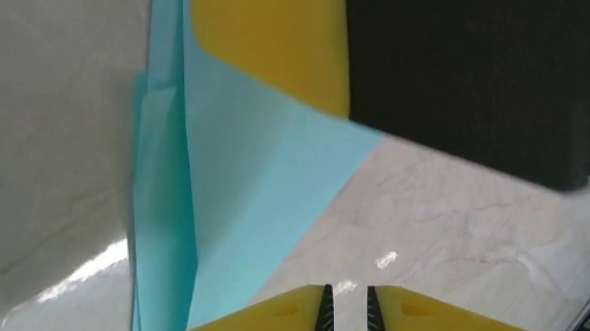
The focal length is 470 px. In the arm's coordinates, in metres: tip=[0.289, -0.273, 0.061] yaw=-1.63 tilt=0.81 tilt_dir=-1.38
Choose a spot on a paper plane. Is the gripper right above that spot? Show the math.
Paper plane: at (248, 191)
Going straight down, the gripper lands at: (231, 236)
Offset right in the image ≈ 0.006 m
Offset up in the image ≈ 0.010 m
Image right, in the arm's axes = (cos(yaw), sin(yaw)) = (cos(-1.63), sin(-1.63)) = (-0.059, -0.998)
Image up, in the arm's axes = (-sin(yaw), cos(yaw)) = (0.998, -0.059)
Move = offset right * image right + offset up * image up = 0.006 * (-0.059, -0.998) + 0.010 * (0.998, -0.059) = (0.010, -0.007) m
Goal = tip + move = (0.289, -0.273) + (0.010, -0.007) = (0.299, -0.280) m
Distance to move = sqrt(0.010^2 + (-0.007)^2) = 0.012 m
Lined up (within 0.02 m)? 0.012 < 0.02, so yes
